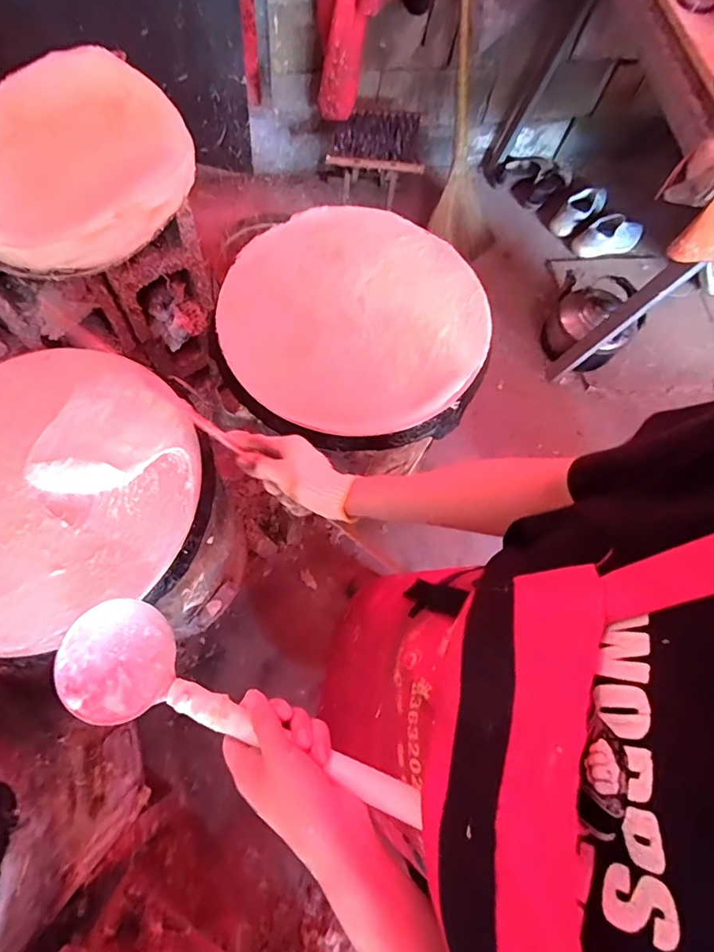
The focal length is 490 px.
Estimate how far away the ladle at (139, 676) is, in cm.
37.0
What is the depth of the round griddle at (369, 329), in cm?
68.6
